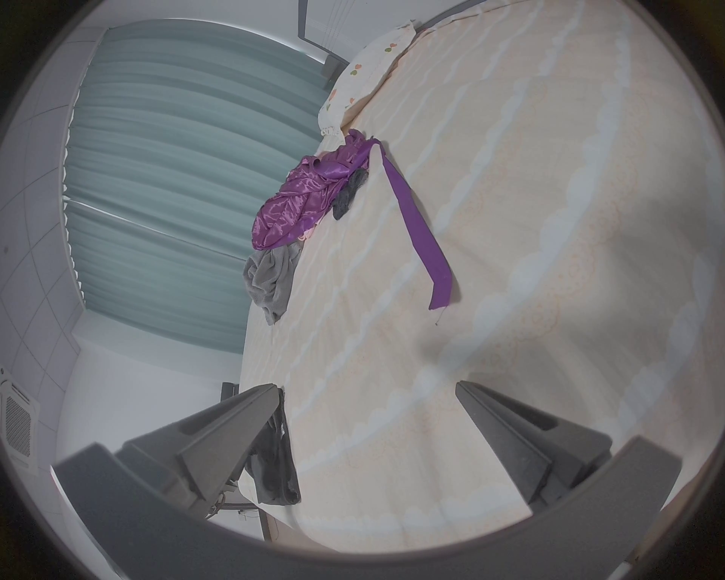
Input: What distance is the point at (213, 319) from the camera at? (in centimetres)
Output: 196.4 centimetres.
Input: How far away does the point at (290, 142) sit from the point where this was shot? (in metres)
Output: Roughly 1.165 metres.
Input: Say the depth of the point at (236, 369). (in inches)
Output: Depth: 91.2 inches.
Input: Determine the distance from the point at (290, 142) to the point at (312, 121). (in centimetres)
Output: 21.5 centimetres
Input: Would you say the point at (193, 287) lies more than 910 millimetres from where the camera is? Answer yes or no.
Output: yes
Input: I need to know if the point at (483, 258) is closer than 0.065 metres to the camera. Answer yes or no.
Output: no
